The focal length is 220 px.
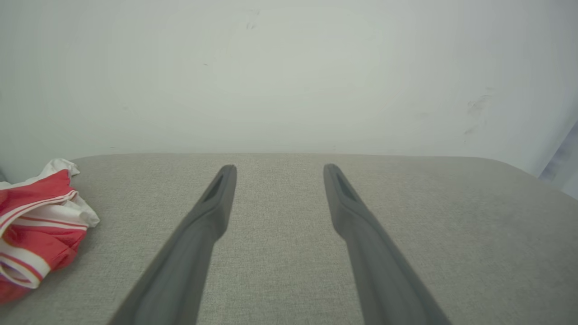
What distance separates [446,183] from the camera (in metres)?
0.416

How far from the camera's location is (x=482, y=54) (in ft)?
2.017

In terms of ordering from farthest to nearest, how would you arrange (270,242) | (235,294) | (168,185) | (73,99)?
(73,99) → (168,185) → (270,242) → (235,294)

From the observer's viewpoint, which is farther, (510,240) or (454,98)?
(454,98)

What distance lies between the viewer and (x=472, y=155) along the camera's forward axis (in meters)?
0.775

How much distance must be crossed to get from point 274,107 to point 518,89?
810 millimetres

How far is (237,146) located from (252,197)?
329 millimetres

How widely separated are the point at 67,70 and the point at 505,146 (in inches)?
54.27

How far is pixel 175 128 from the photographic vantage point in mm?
585

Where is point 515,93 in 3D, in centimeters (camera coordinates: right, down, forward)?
(76.4, -20.6, 68.9)

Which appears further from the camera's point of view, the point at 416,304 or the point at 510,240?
the point at 510,240

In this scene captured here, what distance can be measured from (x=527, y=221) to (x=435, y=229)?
18.5 cm

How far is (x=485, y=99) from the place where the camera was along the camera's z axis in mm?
683

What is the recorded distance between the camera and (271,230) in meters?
0.276

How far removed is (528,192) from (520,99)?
49.1cm

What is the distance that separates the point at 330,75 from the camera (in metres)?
0.581

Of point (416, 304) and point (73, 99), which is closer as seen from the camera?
point (416, 304)

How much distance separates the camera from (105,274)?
0.686ft

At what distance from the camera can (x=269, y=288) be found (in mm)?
214

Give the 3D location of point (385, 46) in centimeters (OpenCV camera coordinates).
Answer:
(26.0, -28.8, 56.9)

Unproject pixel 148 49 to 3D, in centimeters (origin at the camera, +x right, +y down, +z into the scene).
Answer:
(-32.0, -24.4, 49.6)

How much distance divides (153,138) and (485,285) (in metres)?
0.713

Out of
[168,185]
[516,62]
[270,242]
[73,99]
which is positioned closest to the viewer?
[270,242]
